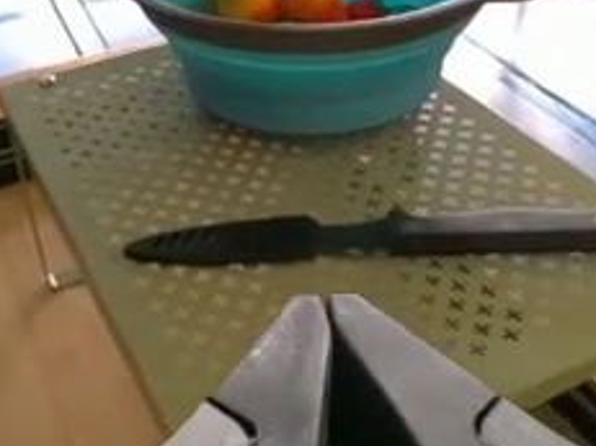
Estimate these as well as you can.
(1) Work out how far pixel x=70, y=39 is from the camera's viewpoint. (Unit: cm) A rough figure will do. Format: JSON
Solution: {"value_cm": 270}
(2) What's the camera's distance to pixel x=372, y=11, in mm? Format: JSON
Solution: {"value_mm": 475}
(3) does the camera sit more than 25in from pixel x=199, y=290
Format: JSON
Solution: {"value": false}
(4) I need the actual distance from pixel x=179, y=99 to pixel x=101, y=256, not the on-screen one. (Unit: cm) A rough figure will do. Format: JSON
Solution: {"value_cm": 13}
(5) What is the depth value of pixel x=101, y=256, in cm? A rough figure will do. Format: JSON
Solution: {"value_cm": 36}
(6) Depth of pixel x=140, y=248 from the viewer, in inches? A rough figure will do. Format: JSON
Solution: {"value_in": 14}
